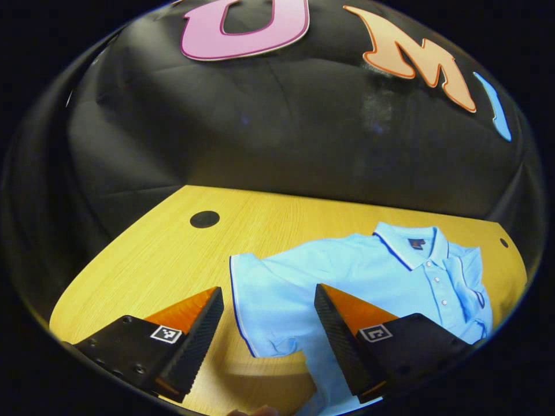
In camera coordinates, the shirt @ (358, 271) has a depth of 8 inches.
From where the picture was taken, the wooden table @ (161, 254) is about 8 inches away.
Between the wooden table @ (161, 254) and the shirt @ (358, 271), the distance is 10 inches.
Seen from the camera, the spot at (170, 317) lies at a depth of 3 inches.
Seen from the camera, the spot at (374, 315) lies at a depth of 3 inches.
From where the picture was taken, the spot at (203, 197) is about 14 inches away.
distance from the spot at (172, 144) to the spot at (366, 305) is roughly 17 inches
